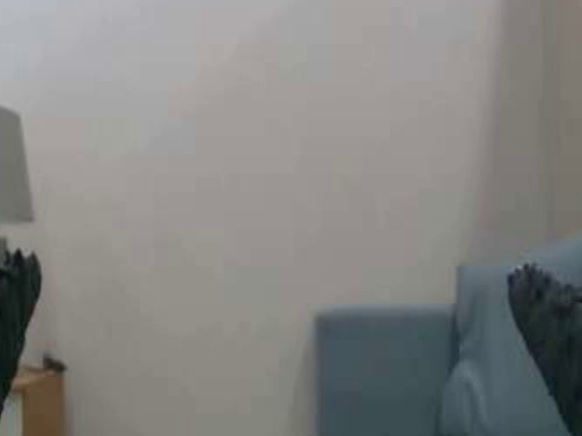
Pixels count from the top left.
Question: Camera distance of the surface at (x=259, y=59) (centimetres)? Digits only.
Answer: 190.5

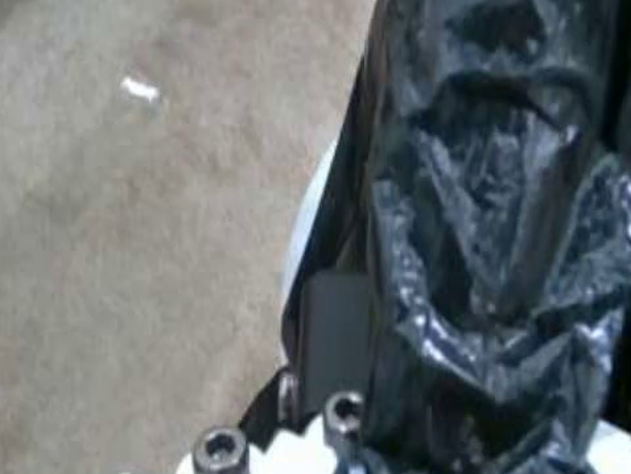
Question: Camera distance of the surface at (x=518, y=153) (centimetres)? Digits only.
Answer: 8.4

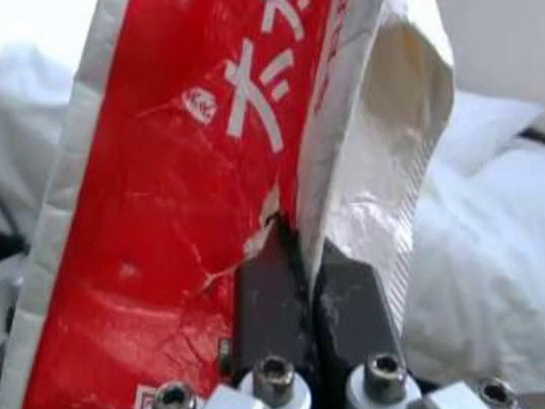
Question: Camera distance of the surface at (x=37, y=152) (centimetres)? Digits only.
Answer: 64.8

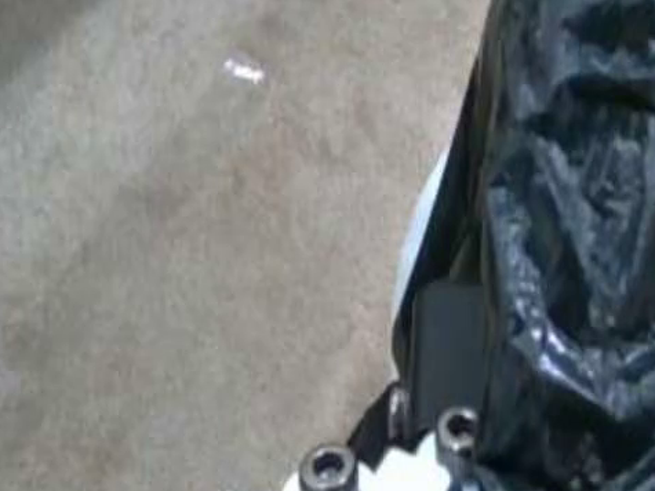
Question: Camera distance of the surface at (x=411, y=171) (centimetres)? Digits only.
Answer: 68.6

